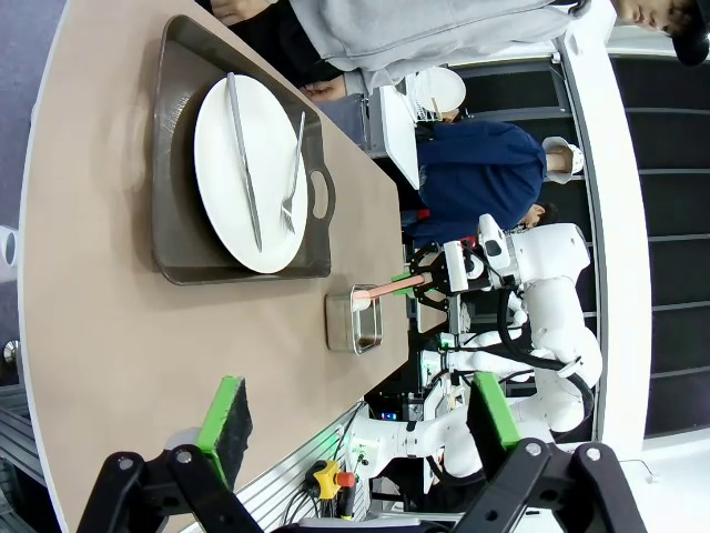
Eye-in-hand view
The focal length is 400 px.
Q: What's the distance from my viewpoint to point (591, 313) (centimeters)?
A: 366.0 centimeters
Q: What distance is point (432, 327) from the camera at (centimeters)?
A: 254.7 centimeters
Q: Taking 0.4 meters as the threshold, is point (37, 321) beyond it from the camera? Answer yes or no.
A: no
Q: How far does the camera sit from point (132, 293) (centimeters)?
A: 32.0 centimeters
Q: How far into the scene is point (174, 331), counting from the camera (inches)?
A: 14.5 inches
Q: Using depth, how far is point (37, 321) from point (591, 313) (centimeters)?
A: 438.1 centimeters
